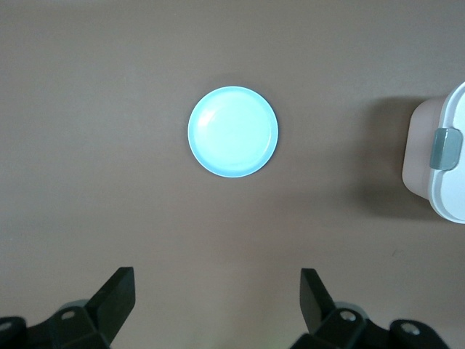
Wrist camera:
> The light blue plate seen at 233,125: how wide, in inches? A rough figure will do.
Close to 7 in.
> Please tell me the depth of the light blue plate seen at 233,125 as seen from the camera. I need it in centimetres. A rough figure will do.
Approximately 59 cm.
